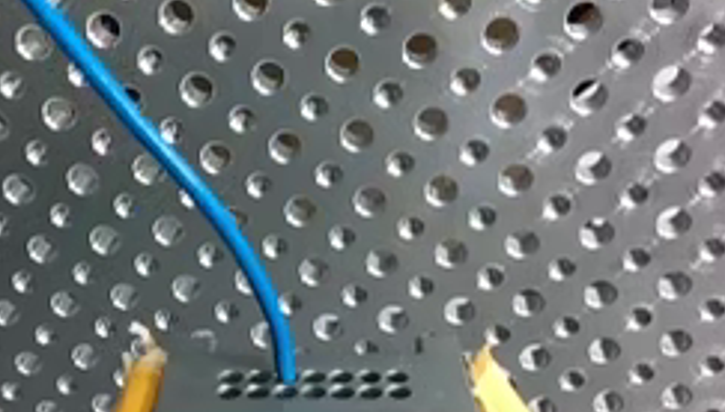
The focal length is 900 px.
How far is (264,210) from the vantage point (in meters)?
0.257

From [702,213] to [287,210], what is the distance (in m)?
0.114

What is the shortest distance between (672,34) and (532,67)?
0.034 metres

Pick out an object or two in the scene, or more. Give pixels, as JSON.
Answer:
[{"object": "blue cable", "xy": [123, 114]}]

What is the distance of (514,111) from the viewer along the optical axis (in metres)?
0.244

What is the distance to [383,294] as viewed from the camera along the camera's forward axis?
0.268 m

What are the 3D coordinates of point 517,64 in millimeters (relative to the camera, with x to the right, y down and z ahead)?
(39, -36, 236)

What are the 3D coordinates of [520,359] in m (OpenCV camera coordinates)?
(0.048, 0.047, 0.277)

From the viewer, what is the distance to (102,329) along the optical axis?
280mm

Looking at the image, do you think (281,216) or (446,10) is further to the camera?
(281,216)

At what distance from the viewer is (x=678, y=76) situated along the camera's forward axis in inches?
9.43

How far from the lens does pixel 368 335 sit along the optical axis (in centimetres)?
27.5

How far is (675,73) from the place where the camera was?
0.240 metres

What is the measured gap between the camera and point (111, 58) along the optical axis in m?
0.238

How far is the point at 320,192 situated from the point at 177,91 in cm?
4.8

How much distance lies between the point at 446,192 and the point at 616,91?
52mm

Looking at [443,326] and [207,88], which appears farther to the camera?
[443,326]

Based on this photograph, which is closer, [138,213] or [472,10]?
[472,10]
